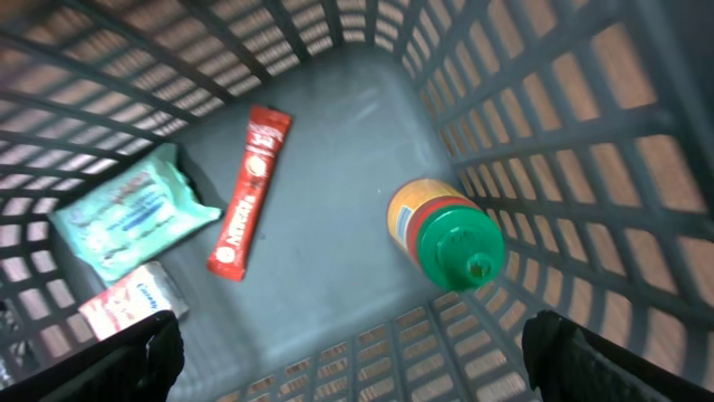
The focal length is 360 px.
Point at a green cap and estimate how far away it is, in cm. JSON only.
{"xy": [460, 238], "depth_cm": 16.6}
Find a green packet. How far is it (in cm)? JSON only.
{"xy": [135, 216], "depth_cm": 31.1}
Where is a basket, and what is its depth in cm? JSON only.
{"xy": [527, 99], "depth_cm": 16.5}
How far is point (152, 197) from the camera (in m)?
0.308
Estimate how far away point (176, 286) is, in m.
0.339
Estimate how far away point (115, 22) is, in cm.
17.7
